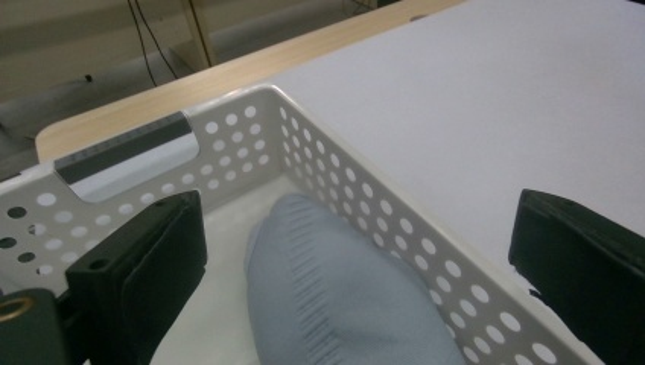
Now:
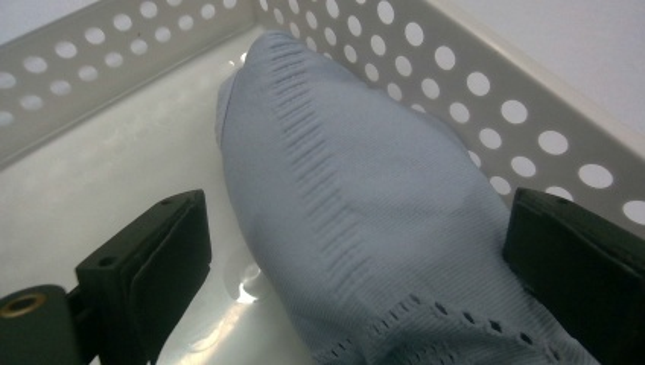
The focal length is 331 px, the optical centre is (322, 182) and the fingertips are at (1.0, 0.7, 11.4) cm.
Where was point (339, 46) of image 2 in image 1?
[340, 201]
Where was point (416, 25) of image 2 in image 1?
[386, 202]
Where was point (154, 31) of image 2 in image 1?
[207, 182]
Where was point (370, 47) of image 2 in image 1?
[360, 208]
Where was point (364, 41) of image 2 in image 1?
[356, 203]
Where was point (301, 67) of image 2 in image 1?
[309, 220]
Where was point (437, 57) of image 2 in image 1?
[401, 224]
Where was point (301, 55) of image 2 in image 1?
[310, 211]
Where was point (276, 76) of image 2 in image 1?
[290, 227]
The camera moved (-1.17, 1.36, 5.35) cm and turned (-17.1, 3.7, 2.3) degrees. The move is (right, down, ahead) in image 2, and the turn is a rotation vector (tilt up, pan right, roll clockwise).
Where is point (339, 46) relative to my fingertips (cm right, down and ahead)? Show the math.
In image 1: (340, 201)
Lens distortion: small
With the camera's turn undone = (340, 201) rotated by (17.1, -3.7, -2.3) degrees = (317, 100)
Shift in y = 100 − 46 = 54 px
Pixels from centre = 100 − 182 = -82 px
Depth = (focal length × move down − pixels from centre × move ahead) ÷ shift = (331 × 1.36 − (-82) × 5.35) ÷ 54 = (450.16 − (-438.7)) ÷ 54 = 888.86 ÷ 54 = 16.5 cm
Right of the camera = (x − centre x) × depth ÷ focal length = (339 − 322) × 16.5 ÷ 331 = 0.8 cm
Down from the camera = (y − centre y) × depth ÷ focal length = (46 − 182) × 16.5 ÷ 331 = -6.8 cm
Offset = (right, down, depth) − fingertips = (0.8, -6.8, 16.5) − (1.0, 0.7, 11.4) = (-0.2, -7.5, 5.1) cm
Between the fingers? no
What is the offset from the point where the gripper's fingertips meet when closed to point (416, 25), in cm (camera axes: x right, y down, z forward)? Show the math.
In image 1: (386, 202)
Lens distortion: small
With the camera's turn undone = (386, 202) rotated by (17.1, -3.7, -2.3) degrees = (364, 100)
Shift in y = 100 − 25 = 75 px
Pixels from centre = 100 − 182 = -82 px
Depth = (focal length × move down − pixels from centre × move ahead) ÷ shift = (331 × 1.36 − (-82) × 5.35) ÷ 75 = (450.16 − (-438.7)) ÷ 75 = 888.86 ÷ 75 = 11.9 cm
Right of the camera = (x − centre x) × depth ÷ focal length = (416 − 322) × 11.9 ÷ 331 = 3.4 cm
Down from the camera = (y − centre y) × depth ÷ focal length = (25 − 182) × 11.9 ÷ 331 = -5.6 cm
Offset = (right, down, depth) − fingertips = (3.4, -5.6, 11.9) − (1.0, 0.7, 11.4) = (2.4, -6.3, 0.5) cm
Between the fingers? no
